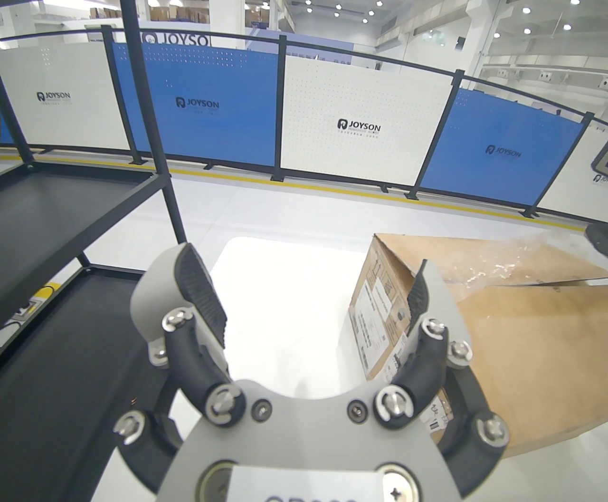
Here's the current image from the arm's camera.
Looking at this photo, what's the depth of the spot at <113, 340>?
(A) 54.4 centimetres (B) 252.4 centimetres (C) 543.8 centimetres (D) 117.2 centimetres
(A) 54.4 centimetres
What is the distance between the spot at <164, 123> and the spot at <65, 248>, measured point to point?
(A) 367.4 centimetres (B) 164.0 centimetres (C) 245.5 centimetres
(C) 245.5 centimetres
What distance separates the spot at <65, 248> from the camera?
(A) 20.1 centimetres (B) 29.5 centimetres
(B) 29.5 centimetres
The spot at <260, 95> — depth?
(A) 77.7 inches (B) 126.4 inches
(A) 77.7 inches
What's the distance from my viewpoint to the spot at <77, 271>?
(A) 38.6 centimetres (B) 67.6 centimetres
(B) 67.6 centimetres
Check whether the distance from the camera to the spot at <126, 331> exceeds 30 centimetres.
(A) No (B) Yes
(B) Yes
